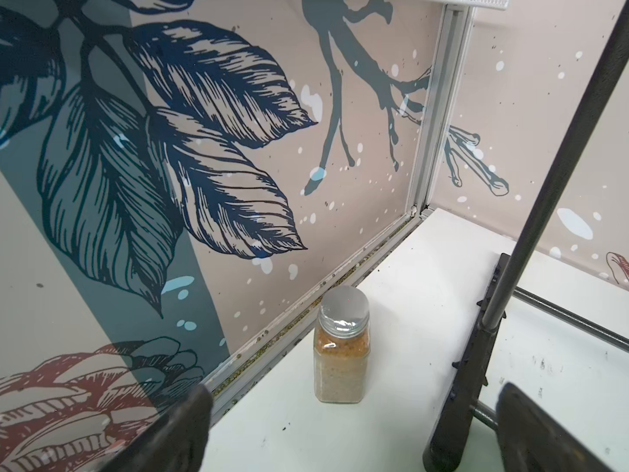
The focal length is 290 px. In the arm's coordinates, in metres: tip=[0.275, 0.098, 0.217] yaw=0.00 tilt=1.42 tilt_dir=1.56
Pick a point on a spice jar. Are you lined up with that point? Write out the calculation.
Spice jar: at (341, 351)
Where the gripper would land if it went straight down: below the picture
Error right in the picture ≈ 0.002 m
Error up in the picture ≈ 0.097 m
Picture right, in the arm's axes = (cos(yaw), sin(yaw)) = (cos(0.00), sin(0.00)) = (1.000, 0.000)
Picture up, in the arm's axes = (-sin(yaw), cos(yaw)) = (0.000, 1.000)
Move = error right × picture right + error up × picture up = 0.002 × (1.000, 0.000) + 0.097 × (0.000, 1.000) = (0.002, 0.097) m
Target = tip + move = (0.275, 0.098) + (0.002, 0.097) = (0.277, 0.195) m
Length of the move = √(0.002² + 0.097²) = 0.097 m
Lined up (within 0.02 m)? 0.097 ≥ 0.02, so no
